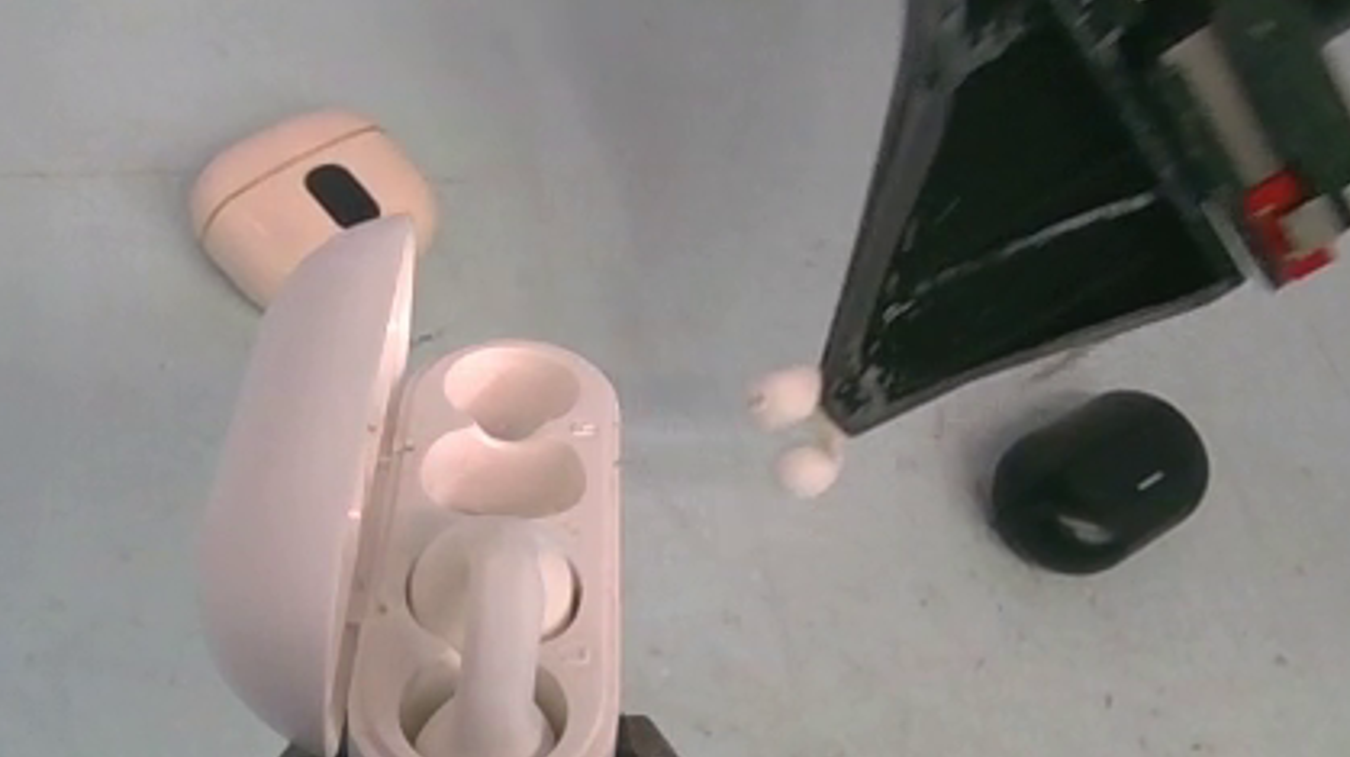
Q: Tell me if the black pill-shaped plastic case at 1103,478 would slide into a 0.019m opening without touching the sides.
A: No
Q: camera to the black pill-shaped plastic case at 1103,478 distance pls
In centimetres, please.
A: 34cm
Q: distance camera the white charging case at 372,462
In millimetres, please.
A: 128mm
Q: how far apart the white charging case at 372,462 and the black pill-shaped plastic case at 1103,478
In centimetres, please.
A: 27cm
